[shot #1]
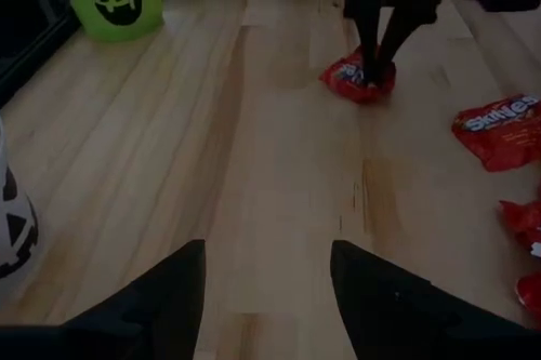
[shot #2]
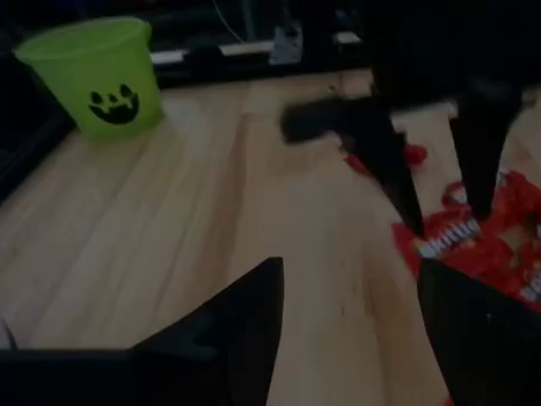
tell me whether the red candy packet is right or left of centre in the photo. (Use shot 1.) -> Right.
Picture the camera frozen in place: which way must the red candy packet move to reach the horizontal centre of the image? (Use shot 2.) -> Left.
